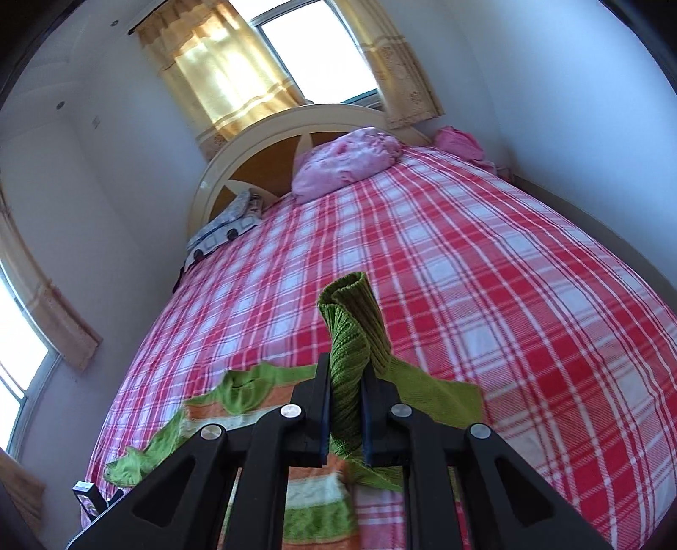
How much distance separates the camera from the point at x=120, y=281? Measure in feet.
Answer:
Roughly 4.6 ft.
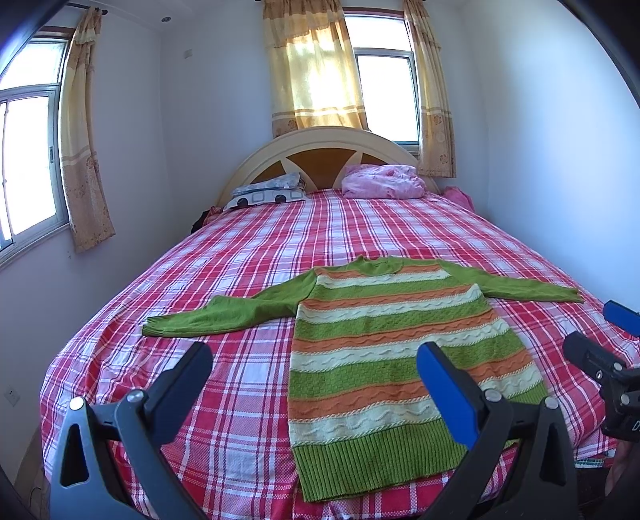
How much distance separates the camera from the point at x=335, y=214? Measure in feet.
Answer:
Roughly 3.8 ft.
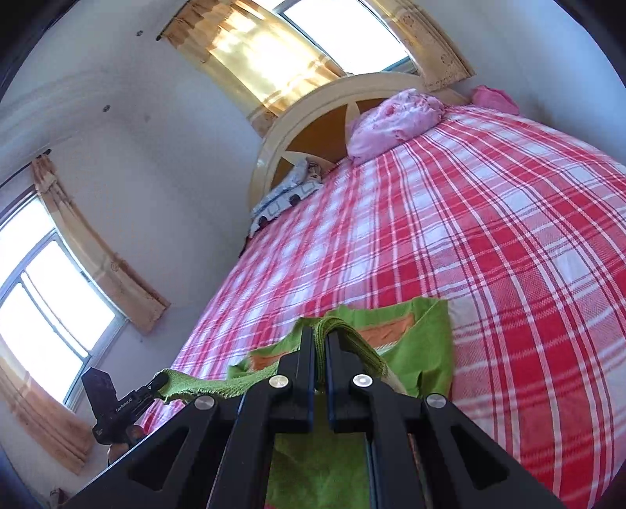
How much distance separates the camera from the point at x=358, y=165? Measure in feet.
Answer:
Roughly 3.6 ft.
